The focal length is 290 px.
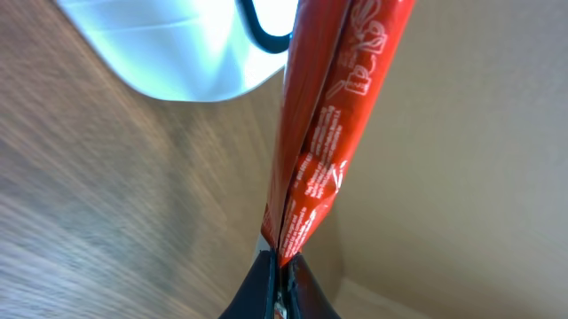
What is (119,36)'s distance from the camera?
101 mm

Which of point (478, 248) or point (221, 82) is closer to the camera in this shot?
point (221, 82)

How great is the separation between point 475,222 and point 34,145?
0.415 meters

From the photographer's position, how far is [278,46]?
4.41 inches

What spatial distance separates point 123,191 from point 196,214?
2.48 inches

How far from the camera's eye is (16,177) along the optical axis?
0.106 m

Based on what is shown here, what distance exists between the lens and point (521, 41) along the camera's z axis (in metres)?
0.189

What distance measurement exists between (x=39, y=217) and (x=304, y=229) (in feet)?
0.365

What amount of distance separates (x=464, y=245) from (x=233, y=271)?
0.318 metres

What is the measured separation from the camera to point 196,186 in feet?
0.636

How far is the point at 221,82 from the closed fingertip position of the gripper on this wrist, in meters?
0.068

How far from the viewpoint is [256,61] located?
109mm

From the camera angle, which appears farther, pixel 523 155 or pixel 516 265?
pixel 516 265

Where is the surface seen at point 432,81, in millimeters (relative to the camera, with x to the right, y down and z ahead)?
(128, -65, 242)

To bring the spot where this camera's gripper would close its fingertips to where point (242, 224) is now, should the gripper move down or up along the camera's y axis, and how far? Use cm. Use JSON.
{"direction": "down", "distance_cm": 2.5}

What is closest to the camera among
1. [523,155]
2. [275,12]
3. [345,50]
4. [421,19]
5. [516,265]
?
[345,50]

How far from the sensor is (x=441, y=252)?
0.433 meters

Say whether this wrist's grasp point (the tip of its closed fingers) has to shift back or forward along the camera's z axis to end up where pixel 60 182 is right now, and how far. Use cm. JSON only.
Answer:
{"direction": "forward", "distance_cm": 2.5}

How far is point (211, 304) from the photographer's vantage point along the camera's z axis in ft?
0.827

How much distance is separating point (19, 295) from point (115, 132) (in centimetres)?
7.7

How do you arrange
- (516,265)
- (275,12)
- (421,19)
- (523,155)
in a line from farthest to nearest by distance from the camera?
(516,265)
(523,155)
(421,19)
(275,12)

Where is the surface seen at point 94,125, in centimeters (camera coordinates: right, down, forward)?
(-8.2, -1.5, 12.5)

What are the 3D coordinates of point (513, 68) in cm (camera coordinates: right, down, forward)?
(16.6, -6.4, 20.3)

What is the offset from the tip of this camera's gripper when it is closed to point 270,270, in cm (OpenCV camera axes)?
(-0.3, -0.5, -1.9)

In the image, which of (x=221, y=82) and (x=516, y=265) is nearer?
(x=221, y=82)

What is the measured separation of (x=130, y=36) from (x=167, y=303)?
0.178 m

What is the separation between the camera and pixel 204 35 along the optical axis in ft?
0.300
